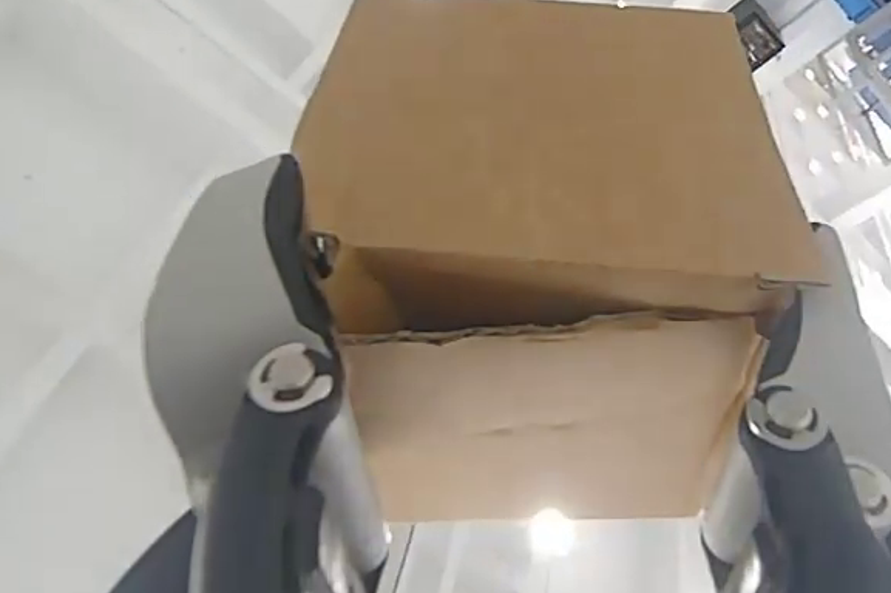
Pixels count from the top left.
how wide would u say the box at [558, 207] is
Give it in centimetres. 7.0 centimeters.
How far away does the box at [558, 207] sit from the point where this was shot, in centimetres? 11.4 centimeters.
Determine the length of the box at [558, 207]. Give it in centimetres. 10.1 centimeters.
